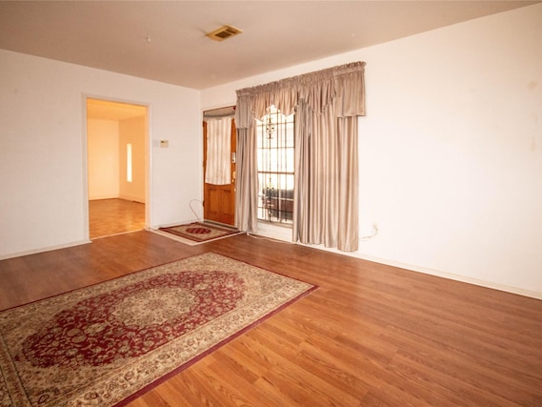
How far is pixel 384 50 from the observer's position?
3.75m

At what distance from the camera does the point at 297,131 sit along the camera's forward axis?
4503 millimetres

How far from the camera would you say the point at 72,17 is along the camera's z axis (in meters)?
3.04

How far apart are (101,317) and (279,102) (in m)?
3.67

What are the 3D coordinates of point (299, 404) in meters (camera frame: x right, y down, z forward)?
(0.15, 1.09, 1.62)

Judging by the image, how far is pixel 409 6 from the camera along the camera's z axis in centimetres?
284

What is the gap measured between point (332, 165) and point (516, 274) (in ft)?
7.67

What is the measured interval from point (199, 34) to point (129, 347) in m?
3.26

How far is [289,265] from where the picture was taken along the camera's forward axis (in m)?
3.83

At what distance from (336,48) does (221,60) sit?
5.37 ft

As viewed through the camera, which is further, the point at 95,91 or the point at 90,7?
the point at 95,91

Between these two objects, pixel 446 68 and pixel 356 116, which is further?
pixel 356 116

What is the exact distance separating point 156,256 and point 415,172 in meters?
3.53

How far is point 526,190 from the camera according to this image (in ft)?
9.68

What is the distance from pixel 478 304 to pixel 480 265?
0.59m

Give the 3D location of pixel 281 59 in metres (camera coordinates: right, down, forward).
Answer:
(0.15, -2.07, 4.31)

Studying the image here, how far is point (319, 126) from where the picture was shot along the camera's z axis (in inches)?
169

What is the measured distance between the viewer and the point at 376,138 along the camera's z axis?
3.90 m

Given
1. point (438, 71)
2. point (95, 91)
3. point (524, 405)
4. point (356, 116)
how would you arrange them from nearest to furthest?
point (524, 405), point (438, 71), point (356, 116), point (95, 91)

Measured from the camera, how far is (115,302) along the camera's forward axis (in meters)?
2.74

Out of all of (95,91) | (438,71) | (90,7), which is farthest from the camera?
(95,91)

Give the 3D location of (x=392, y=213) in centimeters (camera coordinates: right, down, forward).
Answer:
(155, 13, 383)

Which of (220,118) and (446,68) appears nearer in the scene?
(446,68)
